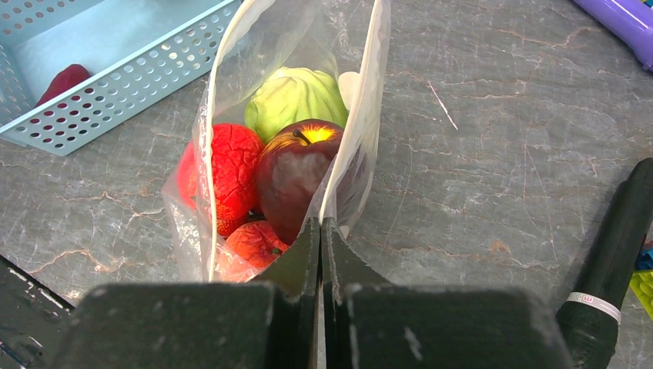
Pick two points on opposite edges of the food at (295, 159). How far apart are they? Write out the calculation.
Real size ≈ 7.0 cm
Edge pixels: (267, 219), (315, 119)
Size in the image = √((315 − 267)² + (219 − 119)²) = 111 px
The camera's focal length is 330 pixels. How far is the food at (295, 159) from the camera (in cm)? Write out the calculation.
Distance = focal length × real size ÷ size in the image = 330 × 7.0 ÷ 111 = 20.8 cm
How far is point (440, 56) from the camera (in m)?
0.403
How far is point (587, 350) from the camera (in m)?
0.269
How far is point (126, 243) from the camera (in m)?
0.358
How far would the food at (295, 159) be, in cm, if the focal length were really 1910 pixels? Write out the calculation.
Distance = focal length × real size ÷ size in the image = 1910 × 7.0 ÷ 111 = 120.5 cm
